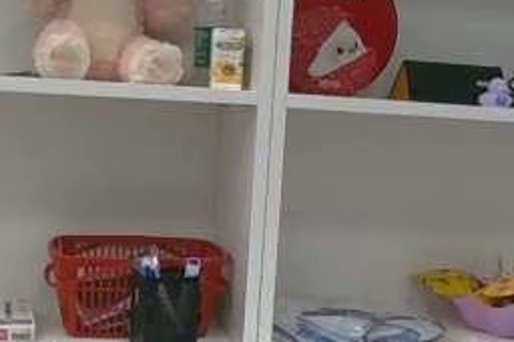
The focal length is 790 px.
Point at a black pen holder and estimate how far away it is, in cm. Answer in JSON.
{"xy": [161, 324], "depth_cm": 98.8}
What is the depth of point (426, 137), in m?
1.308
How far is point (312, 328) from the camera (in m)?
1.065
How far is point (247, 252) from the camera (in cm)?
102.7
